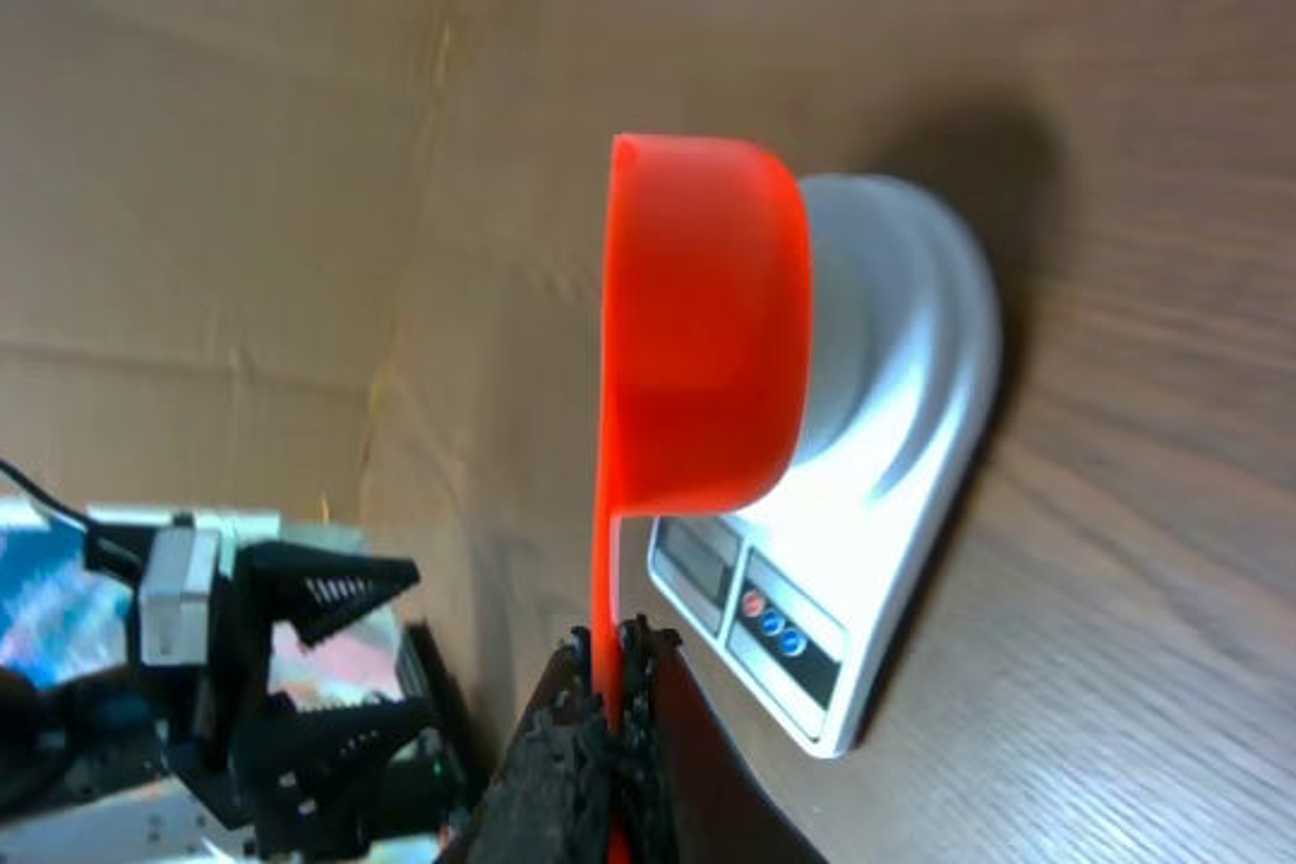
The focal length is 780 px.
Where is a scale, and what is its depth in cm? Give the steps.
Location: (786, 574)
Edges: (737, 675), (932, 197)
Size in the image = √((932 - 737)² + (675 - 197)²) = 516 px
Physical size ≈ 21.7 cm
Distance from the camera = focal length × physical size / size in the image = 780 × 21.7 / 516 = 32.8 cm
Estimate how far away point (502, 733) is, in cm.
61.2
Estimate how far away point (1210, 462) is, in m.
0.22
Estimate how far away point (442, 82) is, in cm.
94.3
